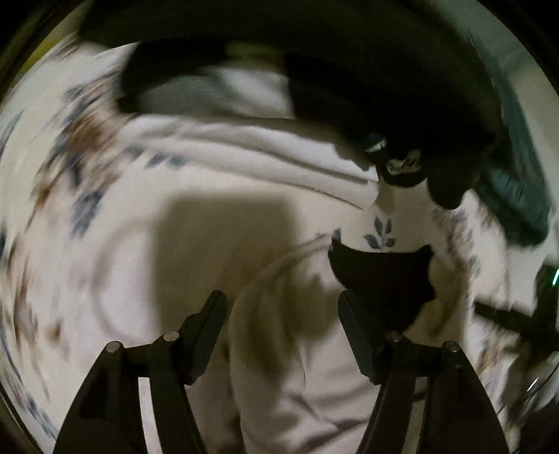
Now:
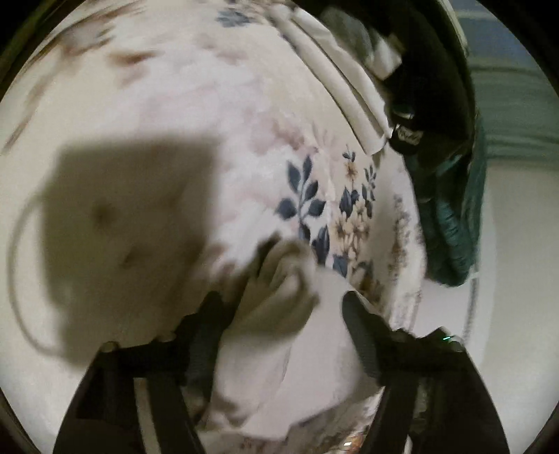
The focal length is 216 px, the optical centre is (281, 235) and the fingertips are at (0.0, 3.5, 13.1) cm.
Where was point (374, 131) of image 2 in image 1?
[352, 183]
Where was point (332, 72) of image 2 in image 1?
[234, 154]
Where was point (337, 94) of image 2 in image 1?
[265, 172]
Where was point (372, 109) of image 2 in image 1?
[321, 165]
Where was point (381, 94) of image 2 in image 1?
[315, 138]
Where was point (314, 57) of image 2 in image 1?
[204, 151]
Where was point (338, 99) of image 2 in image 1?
[274, 176]
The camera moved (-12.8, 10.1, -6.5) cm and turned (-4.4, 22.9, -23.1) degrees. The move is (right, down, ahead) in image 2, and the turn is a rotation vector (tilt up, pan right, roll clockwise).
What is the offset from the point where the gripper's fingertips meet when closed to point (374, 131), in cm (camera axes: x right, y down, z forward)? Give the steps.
Same point in image 1: (352, 183)
Lens distortion: too large to triangulate
Estimated depth ≈ 26.2 cm
Right of the camera ≈ 13.4 cm
Down from the camera ≈ -14.9 cm
Offset = (right, down, depth) − fingertips = (13.4, -14.9, 26.2) − (0.0, 3.5, 13.1) = (13.4, -18.4, 13.1) cm
Between the fingers? no
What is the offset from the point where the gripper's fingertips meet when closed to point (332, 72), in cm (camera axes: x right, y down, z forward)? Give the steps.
Same point in image 1: (234, 154)
Lens distortion: too large to triangulate
Estimated depth ≈ 19.6 cm
Right of the camera ≈ 6.1 cm
Down from the camera ≈ -19.4 cm
Offset = (right, down, depth) − fingertips = (6.1, -19.4, 19.6) − (0.0, 3.5, 13.1) = (6.1, -22.9, 6.5) cm
Between the fingers? no
